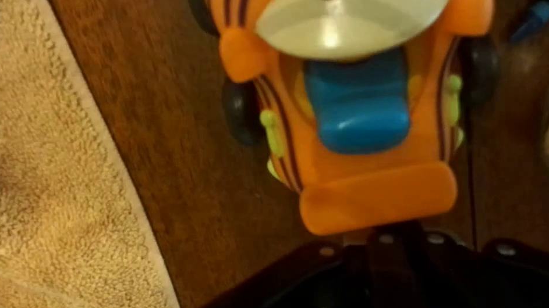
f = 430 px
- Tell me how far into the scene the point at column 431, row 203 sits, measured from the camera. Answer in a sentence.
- Relative to the camera, the point at column 431, row 203 sits at a depth of 11.5 cm.
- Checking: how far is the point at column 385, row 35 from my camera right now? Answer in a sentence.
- The point at column 385, row 35 appears at a camera distance of 8.9 cm.
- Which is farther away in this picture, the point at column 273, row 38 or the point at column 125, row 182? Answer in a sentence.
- Of the point at column 273, row 38 and the point at column 125, row 182, the one with the larger depth is the point at column 125, row 182.
